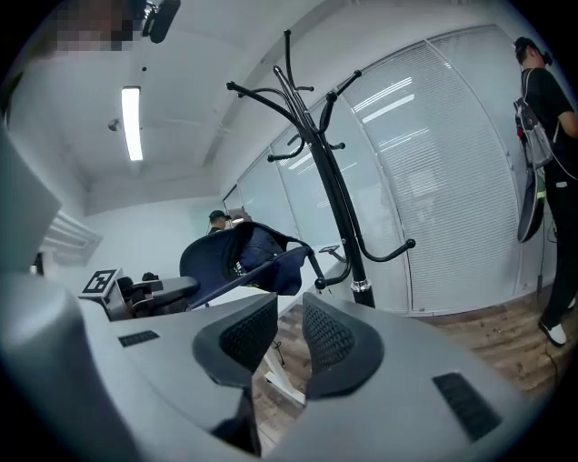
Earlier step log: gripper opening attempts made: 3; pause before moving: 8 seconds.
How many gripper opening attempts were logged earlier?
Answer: 3 attempts
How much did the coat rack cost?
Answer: The photo can't tell us what it cost.
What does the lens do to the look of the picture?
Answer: It gives a wide, fisheye-like view with curved lines and dark corners.
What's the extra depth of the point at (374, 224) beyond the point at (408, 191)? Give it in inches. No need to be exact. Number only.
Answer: 10
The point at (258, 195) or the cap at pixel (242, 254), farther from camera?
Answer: point at (258, 195)
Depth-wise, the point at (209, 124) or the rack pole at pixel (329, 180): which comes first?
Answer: rack pole at pixel (329, 180)
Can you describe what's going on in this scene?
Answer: A gripper with dark textured fingertips points into a bright room with white walls, glass partitions with blinds and a wood-look floor. A black coat rack stands in front of it, with a dark blue fabric item by its lower part. A person in dark clothes with a bag stands at the right, and another person in a cap is partly visible in the background.
